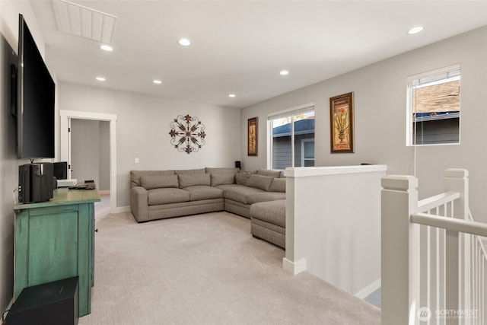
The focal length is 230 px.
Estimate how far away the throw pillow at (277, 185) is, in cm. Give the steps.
Edges: (269, 188), (285, 188)
True span: about 32.3 cm
Span in pixels = 285 - 269 = 16 px
Depth = focal length * true span / span in pixels = 230 * 32.3 / 16 = 464.3 cm
